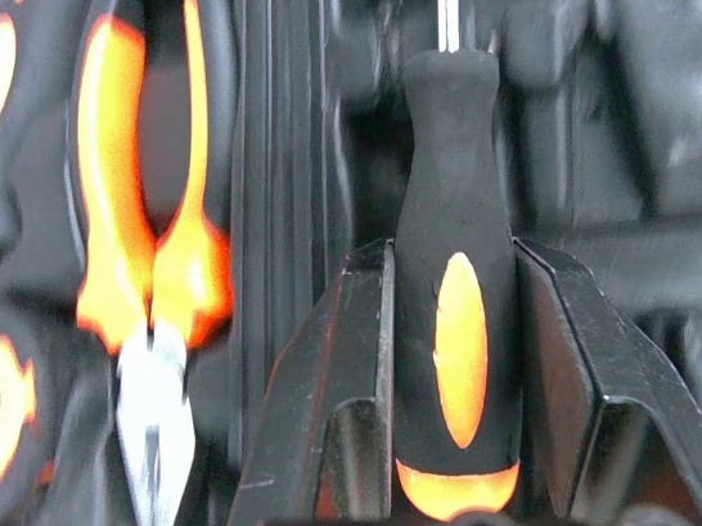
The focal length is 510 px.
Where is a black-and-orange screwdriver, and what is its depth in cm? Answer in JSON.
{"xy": [451, 345], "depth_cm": 7.7}
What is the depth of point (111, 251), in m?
0.117
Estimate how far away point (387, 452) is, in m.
0.063
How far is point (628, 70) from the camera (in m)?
0.093
